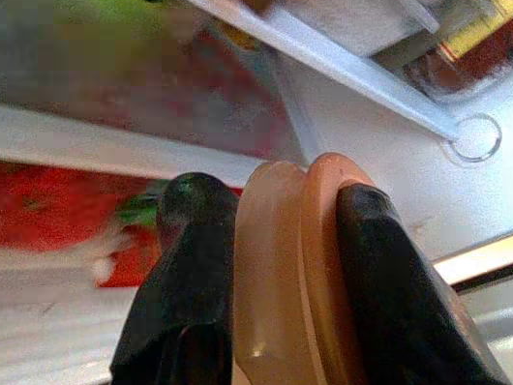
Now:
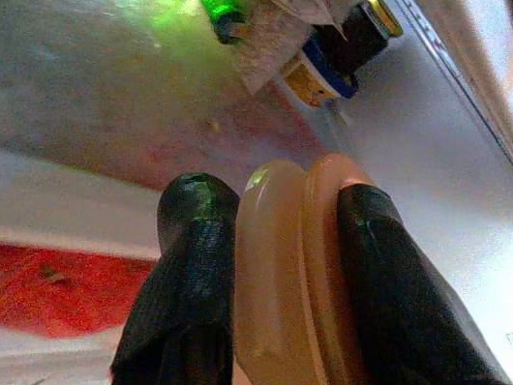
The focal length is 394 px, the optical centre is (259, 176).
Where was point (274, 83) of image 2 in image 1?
[207, 33]
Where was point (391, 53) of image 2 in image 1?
hidden
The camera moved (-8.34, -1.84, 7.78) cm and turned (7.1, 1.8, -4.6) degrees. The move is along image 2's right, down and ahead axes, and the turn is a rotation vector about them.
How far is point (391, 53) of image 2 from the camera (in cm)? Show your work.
Match in image 1: hidden, so can't triangulate
Depth by eye ≈ 46.5 cm
